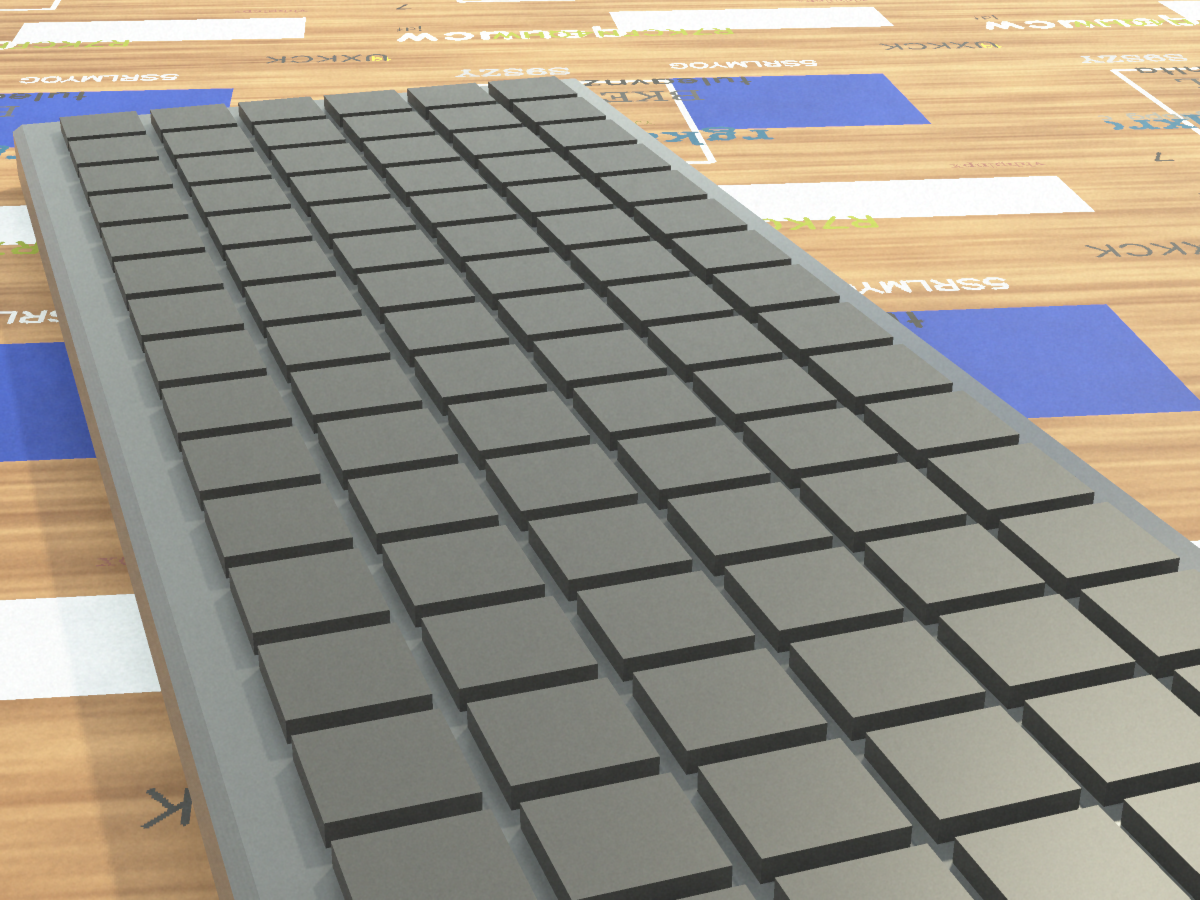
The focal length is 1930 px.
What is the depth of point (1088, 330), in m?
0.351
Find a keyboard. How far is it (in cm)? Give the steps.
Position in the image: (590, 528)
Edge pixels: (105, 487), (1118, 487)
Size in the image = 1118 - 105 = 1013 px
True size ≈ 14.0 cm
Distance = focal length × true size / size in the image = 1930 × 14.0 / 1013 = 26.7 cm
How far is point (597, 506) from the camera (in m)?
0.252
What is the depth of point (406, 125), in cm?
40.8
